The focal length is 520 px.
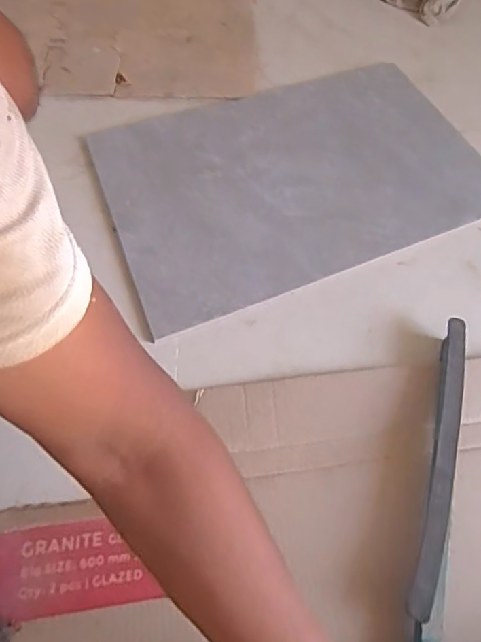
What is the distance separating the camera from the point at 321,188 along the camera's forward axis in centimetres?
79.0

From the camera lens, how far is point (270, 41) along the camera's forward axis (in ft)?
3.119

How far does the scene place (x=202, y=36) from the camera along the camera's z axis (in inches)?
36.60

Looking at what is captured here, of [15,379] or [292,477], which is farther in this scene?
[292,477]

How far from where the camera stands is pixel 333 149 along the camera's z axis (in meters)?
0.836

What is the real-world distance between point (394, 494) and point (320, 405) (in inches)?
4.49

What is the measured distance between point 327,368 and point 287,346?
5.5 cm

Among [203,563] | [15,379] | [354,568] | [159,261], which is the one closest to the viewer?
[15,379]

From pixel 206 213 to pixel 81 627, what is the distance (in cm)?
46.8

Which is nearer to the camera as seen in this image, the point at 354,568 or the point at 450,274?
the point at 354,568

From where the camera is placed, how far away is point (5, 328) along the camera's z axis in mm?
235

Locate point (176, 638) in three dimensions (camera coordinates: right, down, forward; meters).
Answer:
(-0.054, 0.262, 0.560)

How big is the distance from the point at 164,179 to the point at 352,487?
47.2cm

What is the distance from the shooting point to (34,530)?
58.0cm

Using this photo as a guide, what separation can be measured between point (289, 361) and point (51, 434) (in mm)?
403

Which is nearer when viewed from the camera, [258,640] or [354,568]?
[258,640]

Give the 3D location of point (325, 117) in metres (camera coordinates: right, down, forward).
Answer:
(0.150, -0.358, 0.854)

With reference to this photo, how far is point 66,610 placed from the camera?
0.567 meters

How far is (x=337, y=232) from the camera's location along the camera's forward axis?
0.755 meters

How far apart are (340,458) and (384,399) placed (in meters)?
0.085

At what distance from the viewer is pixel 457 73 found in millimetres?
915

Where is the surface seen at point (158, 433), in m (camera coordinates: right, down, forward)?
(-0.045, 0.056, 0.325)

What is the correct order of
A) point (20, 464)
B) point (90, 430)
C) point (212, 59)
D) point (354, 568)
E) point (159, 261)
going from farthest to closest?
point (212, 59) > point (159, 261) > point (20, 464) > point (354, 568) > point (90, 430)
